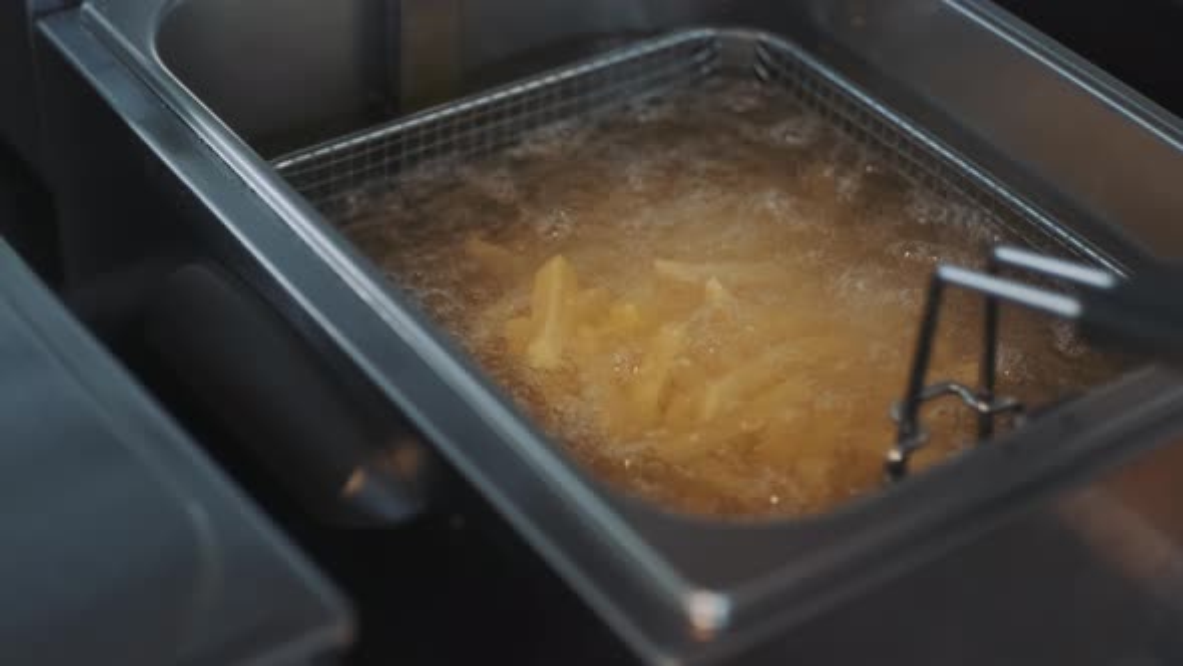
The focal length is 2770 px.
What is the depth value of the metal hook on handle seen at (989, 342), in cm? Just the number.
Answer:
89.4
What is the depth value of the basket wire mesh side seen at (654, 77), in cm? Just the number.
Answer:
117.2
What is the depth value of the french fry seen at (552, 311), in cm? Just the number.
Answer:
100.8
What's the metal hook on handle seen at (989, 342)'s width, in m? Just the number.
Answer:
0.045
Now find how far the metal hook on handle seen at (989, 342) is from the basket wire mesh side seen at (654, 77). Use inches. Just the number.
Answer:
12.5
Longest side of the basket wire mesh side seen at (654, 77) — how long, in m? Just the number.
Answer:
0.339
